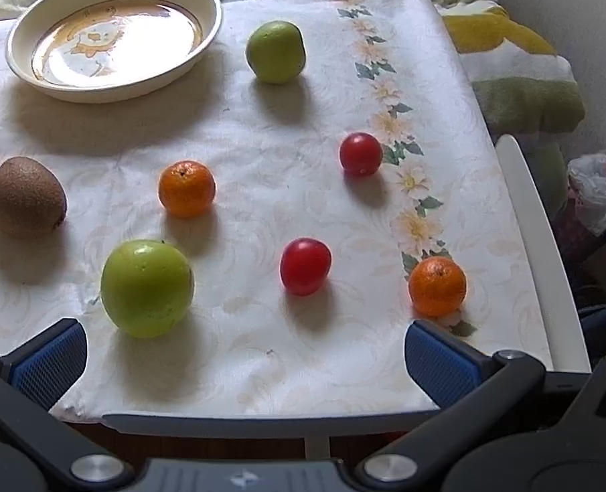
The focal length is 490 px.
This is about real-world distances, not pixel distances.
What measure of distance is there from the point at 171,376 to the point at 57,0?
0.377 m

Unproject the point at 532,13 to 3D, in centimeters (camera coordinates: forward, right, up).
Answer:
(94.8, 53.2, 50.3)

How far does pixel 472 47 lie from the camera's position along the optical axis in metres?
0.610

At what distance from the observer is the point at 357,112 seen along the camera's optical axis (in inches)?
15.06

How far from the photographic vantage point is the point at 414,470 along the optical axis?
61 millimetres

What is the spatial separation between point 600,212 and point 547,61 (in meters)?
0.281

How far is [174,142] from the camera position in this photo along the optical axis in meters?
0.347

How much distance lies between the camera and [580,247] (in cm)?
75.6

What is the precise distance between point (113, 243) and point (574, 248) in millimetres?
749

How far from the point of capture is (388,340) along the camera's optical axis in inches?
11.22

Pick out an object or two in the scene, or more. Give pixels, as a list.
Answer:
- plate (35, 62)

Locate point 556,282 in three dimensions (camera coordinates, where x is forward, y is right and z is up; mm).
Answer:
(283, 159, -25)

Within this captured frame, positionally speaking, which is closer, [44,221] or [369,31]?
[44,221]

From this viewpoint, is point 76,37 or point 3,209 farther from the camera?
point 76,37

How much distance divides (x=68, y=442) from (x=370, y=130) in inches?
13.51

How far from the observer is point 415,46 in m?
0.434

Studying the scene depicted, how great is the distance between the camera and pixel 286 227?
32.0cm

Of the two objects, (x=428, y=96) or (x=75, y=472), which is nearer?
(x=75, y=472)
